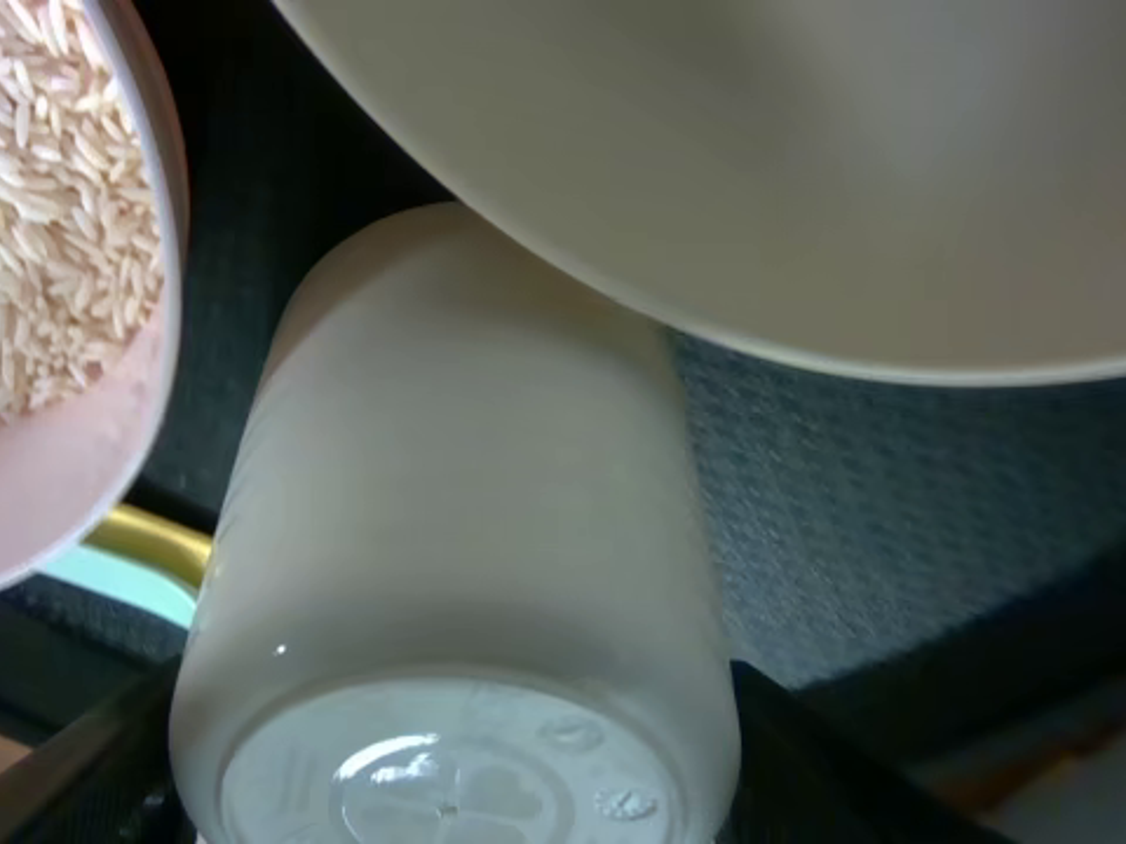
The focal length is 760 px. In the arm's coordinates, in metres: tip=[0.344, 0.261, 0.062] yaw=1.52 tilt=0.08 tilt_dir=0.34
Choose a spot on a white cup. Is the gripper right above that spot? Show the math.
White cup: at (460, 584)
Going straight down, the gripper lands at: (445, 454)
Gap right in the image ≈ 0.000 m
Gap up in the image ≈ 0.030 m (measured parallel to the ground, though from here the point appears below the landing spot)
Image right, in the arm's axes = (cos(yaw), sin(yaw)) = (cos(1.52), sin(1.52)) = (0.051, 0.999)
Image up, in the arm's axes = (-sin(yaw), cos(yaw)) = (-0.999, 0.051)
Move = gap right × image right + gap up × image up = 0.000 × (0.051, 0.999) + 0.030 × (-0.999, 0.051) = (-0.030, 0.002) m
Goal = tip + move = (0.344, 0.261) + (-0.030, 0.002) = (0.314, 0.263) m
Distance to move = √((-0.030)² + 0.002²) = 0.030 m
Lined up (within 0.02 m)? 0.030 ≥ 0.02, so no
